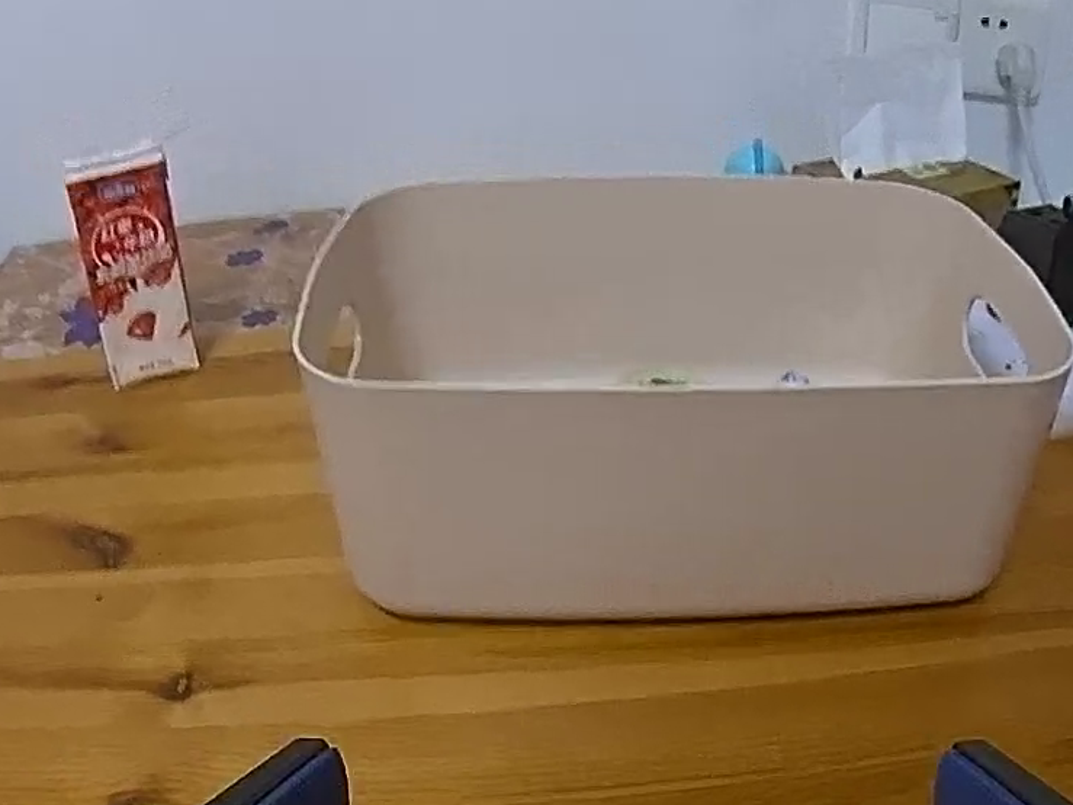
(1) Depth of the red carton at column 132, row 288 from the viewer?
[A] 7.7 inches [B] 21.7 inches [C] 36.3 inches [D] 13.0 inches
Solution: [B]
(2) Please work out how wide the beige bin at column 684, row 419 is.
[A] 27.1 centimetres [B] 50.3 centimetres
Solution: [A]
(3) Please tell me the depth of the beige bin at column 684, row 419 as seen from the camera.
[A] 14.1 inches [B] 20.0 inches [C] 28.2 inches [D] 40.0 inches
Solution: [A]
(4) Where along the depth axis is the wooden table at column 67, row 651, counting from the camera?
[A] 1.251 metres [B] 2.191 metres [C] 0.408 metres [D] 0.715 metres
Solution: [C]
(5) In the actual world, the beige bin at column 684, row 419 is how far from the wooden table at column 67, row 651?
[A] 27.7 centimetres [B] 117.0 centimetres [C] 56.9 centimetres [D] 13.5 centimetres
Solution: [A]
